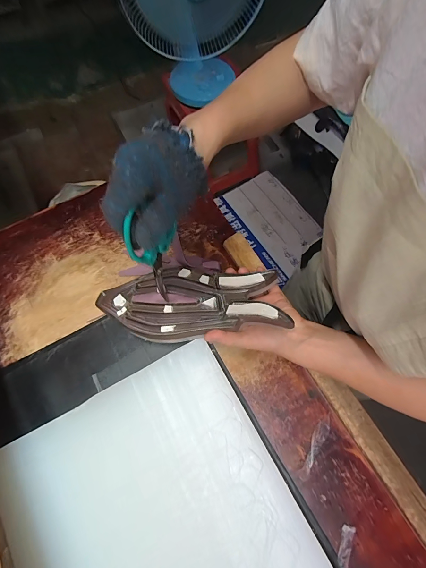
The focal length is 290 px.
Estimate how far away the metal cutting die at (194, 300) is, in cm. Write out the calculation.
Opposite edges: (95, 303), (278, 278)
Real span ≈ 25.5 cm
Span in the image = √((278 - 95)² + (303 - 278)²) = 185 px
Distance from the camera = focal length × real span / span in the image = 290 × 25.5 / 185 = 40.0 cm
